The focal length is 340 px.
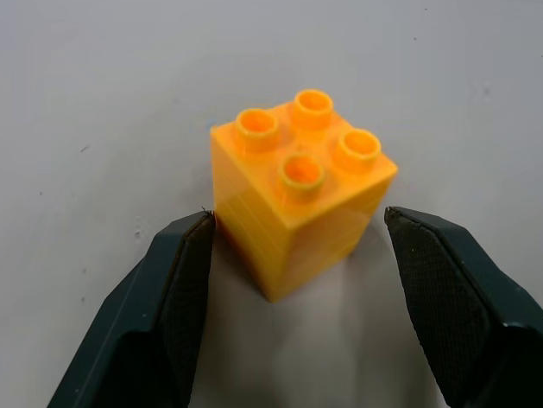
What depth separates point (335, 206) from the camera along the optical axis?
74mm

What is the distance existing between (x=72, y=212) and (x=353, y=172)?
8.6 cm

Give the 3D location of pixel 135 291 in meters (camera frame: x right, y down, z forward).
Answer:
(-0.025, 0.016, 0.062)

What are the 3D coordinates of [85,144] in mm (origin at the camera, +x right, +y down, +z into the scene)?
(-67, -22, 123)

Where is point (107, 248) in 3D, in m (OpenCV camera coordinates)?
(-0.048, 0.013, 0.100)

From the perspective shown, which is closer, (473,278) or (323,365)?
(473,278)

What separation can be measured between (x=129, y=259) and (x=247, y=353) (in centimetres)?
4.3

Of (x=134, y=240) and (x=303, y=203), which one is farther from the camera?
(x=134, y=240)

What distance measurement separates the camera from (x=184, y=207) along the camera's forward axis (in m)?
0.110

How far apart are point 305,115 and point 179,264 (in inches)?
1.83

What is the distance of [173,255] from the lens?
7.1 cm

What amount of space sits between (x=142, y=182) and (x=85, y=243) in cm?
2.6

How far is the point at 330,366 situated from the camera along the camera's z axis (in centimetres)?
8.9

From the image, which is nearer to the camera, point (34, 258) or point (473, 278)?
point (473, 278)

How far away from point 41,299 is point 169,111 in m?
0.082

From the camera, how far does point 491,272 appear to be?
0.207ft

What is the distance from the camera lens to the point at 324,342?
3.64 inches

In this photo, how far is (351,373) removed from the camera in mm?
88

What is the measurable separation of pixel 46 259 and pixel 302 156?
3.12 inches

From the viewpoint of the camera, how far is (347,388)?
0.279 ft

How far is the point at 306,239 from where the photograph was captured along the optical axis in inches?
3.03
